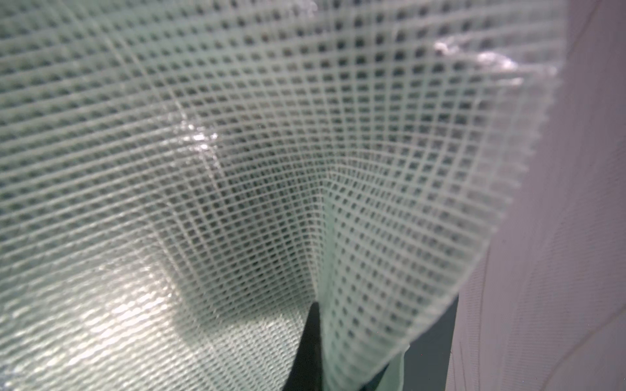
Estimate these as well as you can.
**camera to the spot at <259, 186> distance pls
I need it in millimetres.**
72 mm

**Depth to the spot at <172, 325>, please. I need it in millimetres.**
78 mm

**If I'm looking through this camera, how far away is the spot at <307, 142> in millimetres?**
69 mm

**What's the distance between the spot at <259, 186> and the spot at <172, 325> in millimetres?**
56 mm

**How far is the spot at <121, 254> to the spot at <294, 175> in millimetres?**
56 mm

**How far off is the spot at <294, 175> from whoever took this picture in millimetres?**
75 mm

